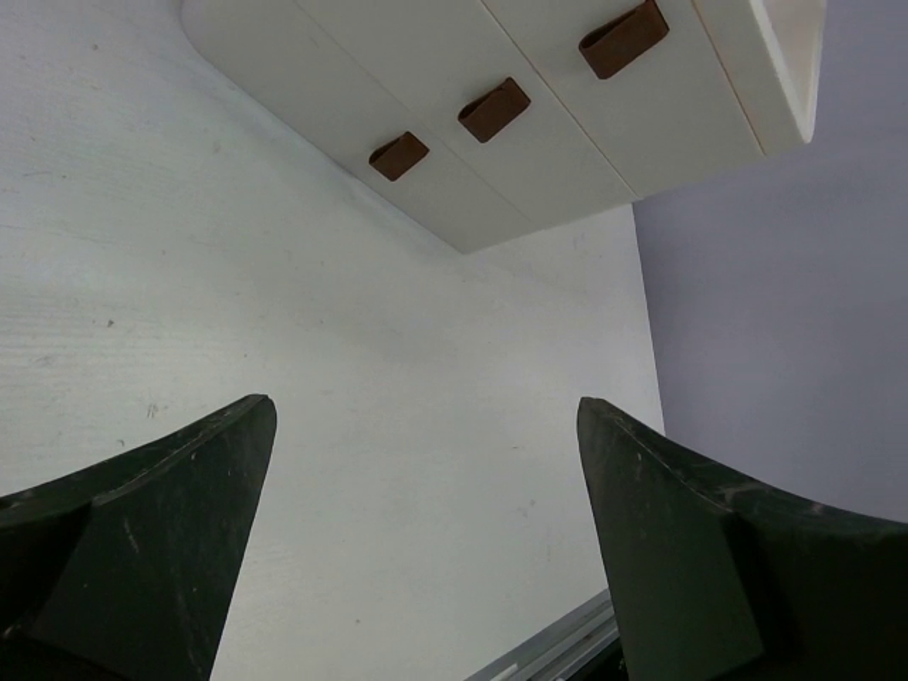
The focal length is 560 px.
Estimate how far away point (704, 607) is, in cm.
7.7
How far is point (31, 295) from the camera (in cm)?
23.7
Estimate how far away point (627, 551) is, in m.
0.109
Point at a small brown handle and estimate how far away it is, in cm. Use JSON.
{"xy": [484, 117], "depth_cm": 30.9}
